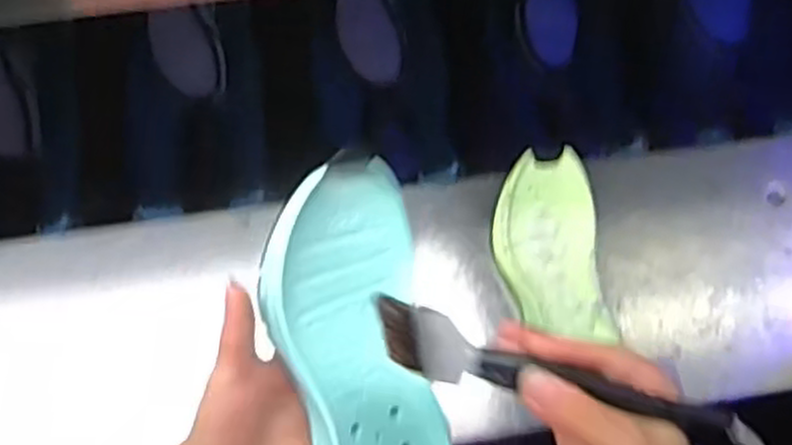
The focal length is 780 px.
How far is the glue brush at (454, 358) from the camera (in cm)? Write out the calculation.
Opposite edges: (376, 310), (727, 432)
True size across the line of sight: about 17.1 cm
Apparent size = sqrt((727 - 376)^2 + (432 - 310)^2) = 372 px
Depth = focal length * true size / apparent size = 780 * 17.1 / 372 = 35.9 cm
